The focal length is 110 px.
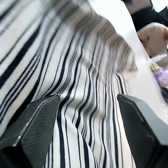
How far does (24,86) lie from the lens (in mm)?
88

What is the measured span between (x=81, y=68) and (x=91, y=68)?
0.025m

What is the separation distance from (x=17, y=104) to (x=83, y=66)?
0.094m

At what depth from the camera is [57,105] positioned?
0.094m

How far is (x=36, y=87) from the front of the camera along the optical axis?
0.094 meters

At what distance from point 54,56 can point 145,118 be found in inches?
4.04

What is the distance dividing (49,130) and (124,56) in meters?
0.257

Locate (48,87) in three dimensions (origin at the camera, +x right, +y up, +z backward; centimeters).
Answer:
(-3.3, -0.3, -10.4)

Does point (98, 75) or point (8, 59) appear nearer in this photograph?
point (8, 59)

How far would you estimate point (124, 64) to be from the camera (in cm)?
28.1

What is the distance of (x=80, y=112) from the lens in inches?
4.79

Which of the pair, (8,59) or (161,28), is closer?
(8,59)

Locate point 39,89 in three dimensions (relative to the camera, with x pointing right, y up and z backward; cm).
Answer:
(-3.8, -0.5, -9.6)

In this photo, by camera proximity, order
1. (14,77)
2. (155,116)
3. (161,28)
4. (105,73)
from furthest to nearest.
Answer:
(161,28)
(105,73)
(14,77)
(155,116)

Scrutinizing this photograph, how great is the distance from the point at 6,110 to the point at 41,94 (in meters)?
0.028

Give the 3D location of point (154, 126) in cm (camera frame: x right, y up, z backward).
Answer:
(3.6, -2.2, -5.3)

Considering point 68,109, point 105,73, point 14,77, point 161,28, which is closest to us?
point 14,77

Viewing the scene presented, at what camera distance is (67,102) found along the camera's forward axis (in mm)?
113

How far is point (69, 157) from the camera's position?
0.296 feet

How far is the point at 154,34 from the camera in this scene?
1.313 m

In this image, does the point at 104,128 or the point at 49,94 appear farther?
the point at 104,128

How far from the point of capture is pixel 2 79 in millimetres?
78
